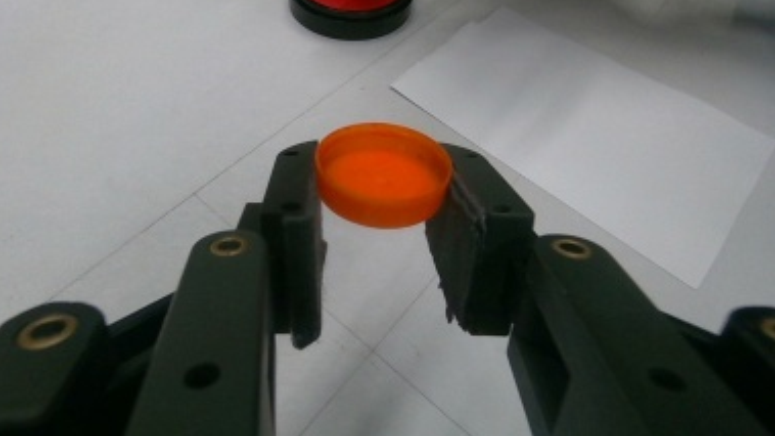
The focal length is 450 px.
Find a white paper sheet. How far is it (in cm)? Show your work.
Position in the image: (639, 154)
Endpoints: (456, 33), (735, 215)
Size in pixels = sqrt((735 - 456)^2 + (215 - 33)^2) = 333 px
Actual size: about 15.4 cm
Depth = focal length * actual size / size in pixels = 450 * 15.4 / 333 = 20.8 cm
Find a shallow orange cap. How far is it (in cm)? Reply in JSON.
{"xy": [371, 154], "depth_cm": 10.7}
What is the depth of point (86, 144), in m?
0.187
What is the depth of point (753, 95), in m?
0.227
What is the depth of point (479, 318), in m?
0.088
